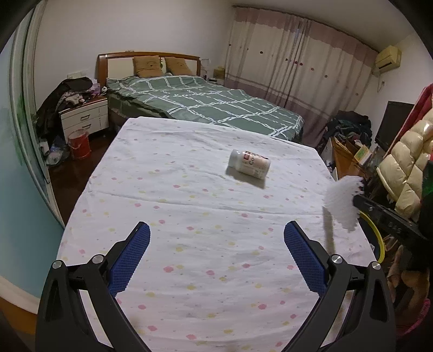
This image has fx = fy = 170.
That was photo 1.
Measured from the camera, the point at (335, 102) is 211 centimeters away.
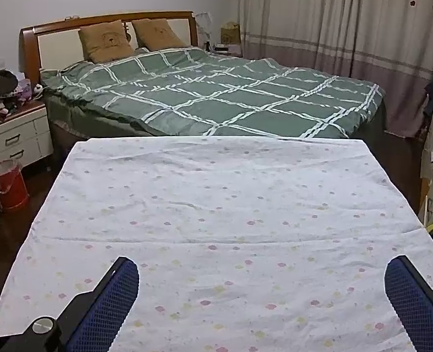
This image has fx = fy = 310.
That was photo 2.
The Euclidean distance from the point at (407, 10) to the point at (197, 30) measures 228 centimeters.
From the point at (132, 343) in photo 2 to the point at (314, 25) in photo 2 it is 338 centimeters.
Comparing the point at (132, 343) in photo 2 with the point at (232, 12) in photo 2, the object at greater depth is the point at (232, 12) in photo 2.
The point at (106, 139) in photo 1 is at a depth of 160 centimeters.
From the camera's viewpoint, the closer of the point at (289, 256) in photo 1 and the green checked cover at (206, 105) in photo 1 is the point at (289, 256) in photo 1.
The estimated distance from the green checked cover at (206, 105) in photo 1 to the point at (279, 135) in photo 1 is 67 centimeters.
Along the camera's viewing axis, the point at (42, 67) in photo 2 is 194 centimeters out.
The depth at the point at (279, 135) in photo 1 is 105 centimeters.
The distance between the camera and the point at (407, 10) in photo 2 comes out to 223 centimeters.
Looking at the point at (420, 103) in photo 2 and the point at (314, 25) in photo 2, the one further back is the point at (314, 25) in photo 2.
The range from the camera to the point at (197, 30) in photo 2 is 319 centimeters.
